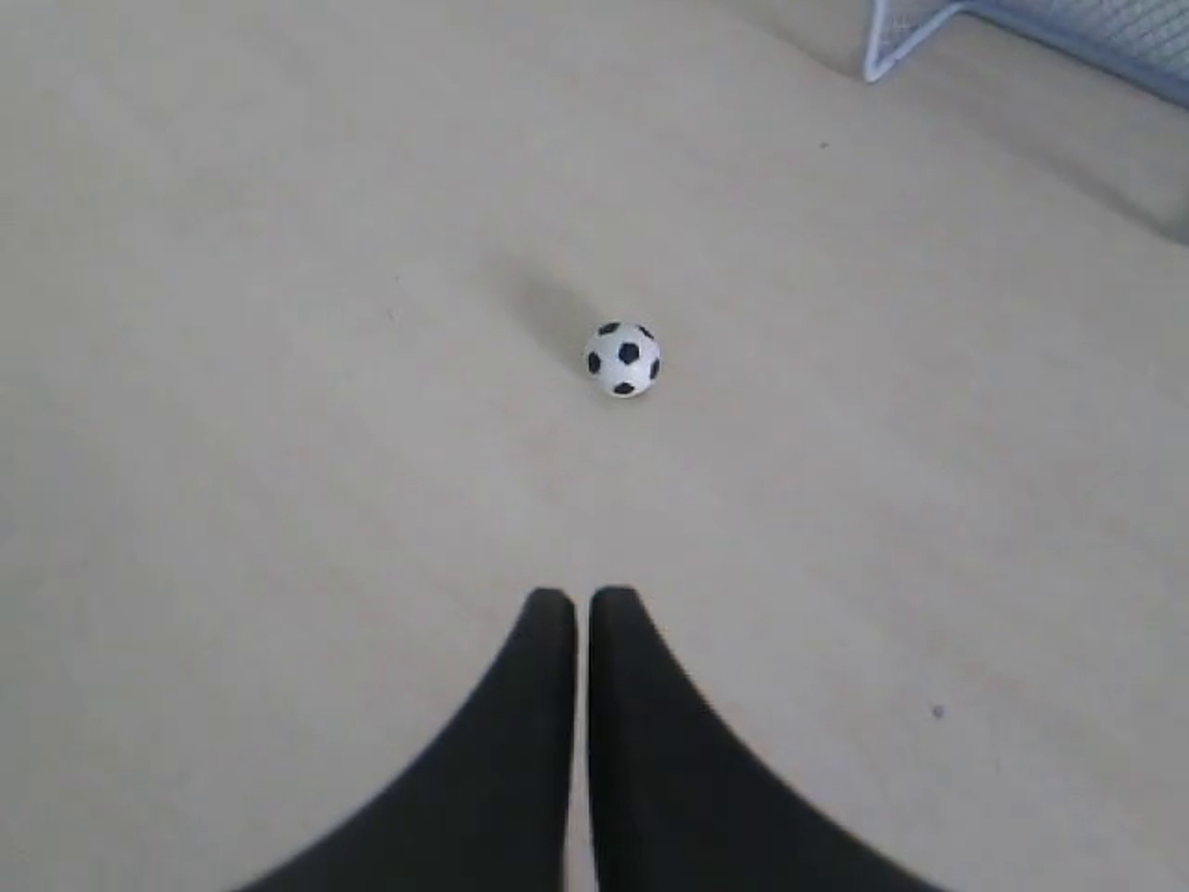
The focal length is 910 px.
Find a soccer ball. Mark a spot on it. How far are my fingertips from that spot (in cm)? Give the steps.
Where the fingertips would meet: at (587, 650), depth ≈ 12.0 cm
Soccer ball: at (621, 352), depth ≈ 41.5 cm
Ahead = object depth − fingertip depth = 41.5 − 12.0 = 29.5 cm
Right of the fingertips ≈ 1.4 cm
Down from the fingertips ≈ -5.7 cm
Distance = √(ahead² + right² + down²) = √(29.5² + 1.4² + (-5.7)²) = 30.1 cm
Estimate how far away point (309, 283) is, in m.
0.50
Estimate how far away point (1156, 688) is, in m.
0.35
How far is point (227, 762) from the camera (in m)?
0.38
